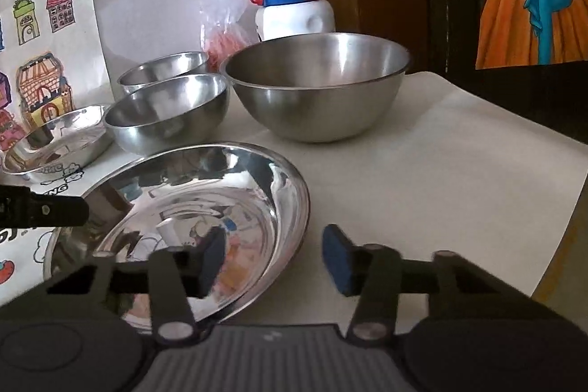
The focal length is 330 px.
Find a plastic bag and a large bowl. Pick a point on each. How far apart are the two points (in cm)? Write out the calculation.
Plastic bag: at (225, 2), depth: about 39.9 cm
Large bowl: at (310, 103), depth: about 23.4 cm
Difference across the image: about 18.6 cm
Depth difference = 39.9 - 23.4 = 16.5 cm
Straight-line distance = sqrt(difference across the image^2 + depth difference^2) = sqrt(18.6^2 + 16.5^2) = 24.9 cm
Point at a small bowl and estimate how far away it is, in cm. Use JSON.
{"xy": [156, 70], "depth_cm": 44.2}
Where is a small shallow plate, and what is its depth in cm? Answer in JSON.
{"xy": [163, 199], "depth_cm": 21.6}
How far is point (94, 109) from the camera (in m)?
0.39
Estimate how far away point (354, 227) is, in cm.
19.5
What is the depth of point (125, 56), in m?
0.44
